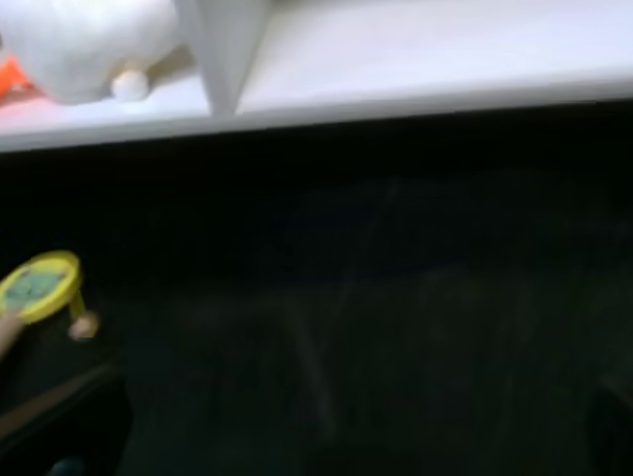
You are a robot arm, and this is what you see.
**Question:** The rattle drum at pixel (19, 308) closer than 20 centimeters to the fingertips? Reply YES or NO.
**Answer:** NO.

